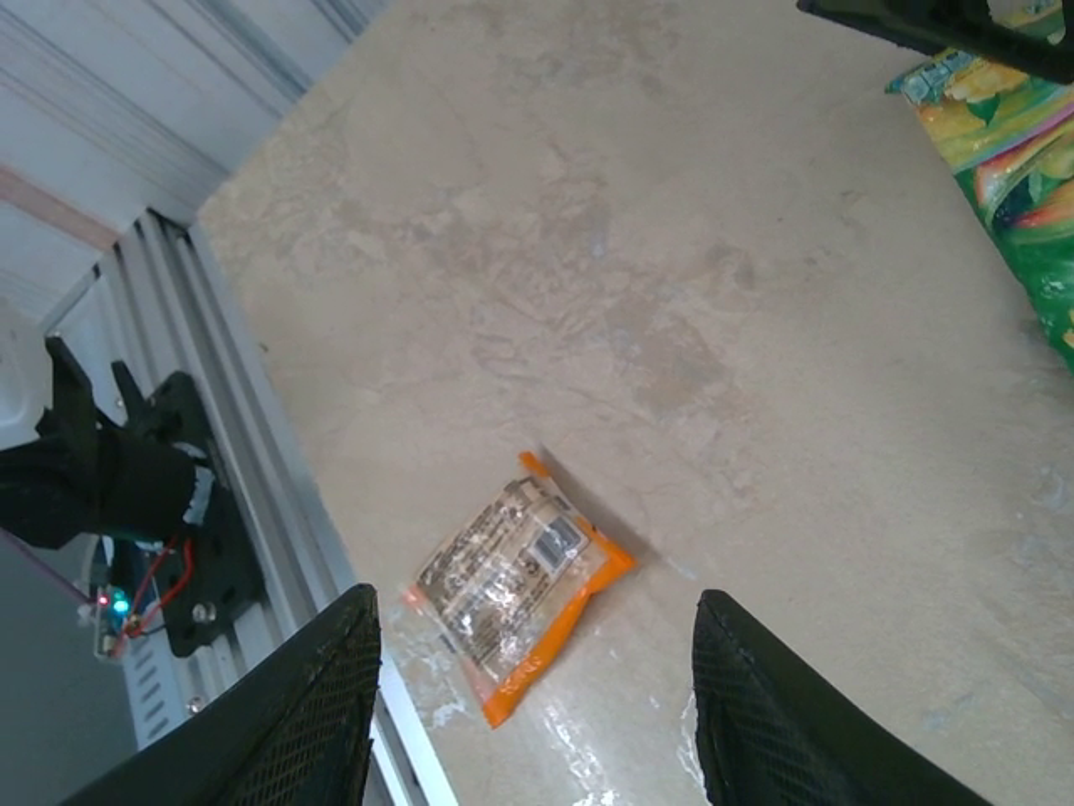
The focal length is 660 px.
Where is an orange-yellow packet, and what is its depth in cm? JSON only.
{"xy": [509, 586], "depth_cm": 29.5}
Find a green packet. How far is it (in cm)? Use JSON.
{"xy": [997, 121], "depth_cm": 24.5}
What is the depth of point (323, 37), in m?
0.586
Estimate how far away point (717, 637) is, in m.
0.084
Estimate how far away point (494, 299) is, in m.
0.373
